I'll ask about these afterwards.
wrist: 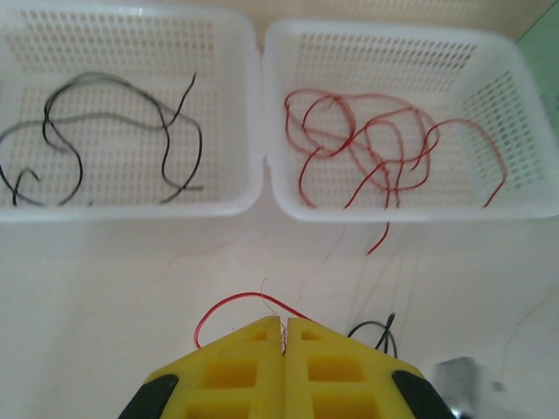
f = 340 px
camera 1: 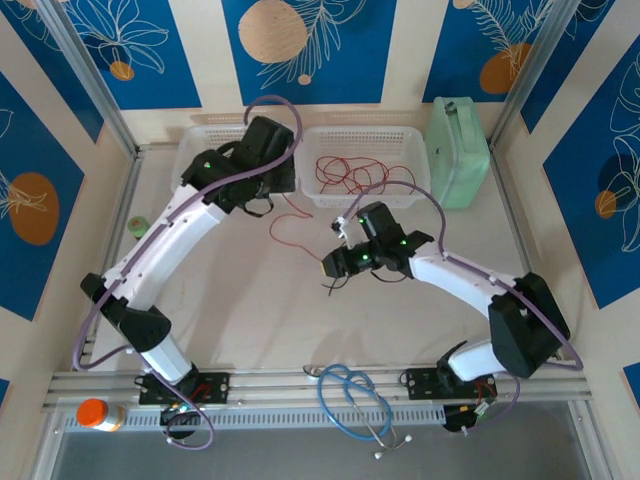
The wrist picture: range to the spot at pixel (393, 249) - 454 mm
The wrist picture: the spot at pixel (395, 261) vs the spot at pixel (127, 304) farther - the spot at pixel (395, 261)
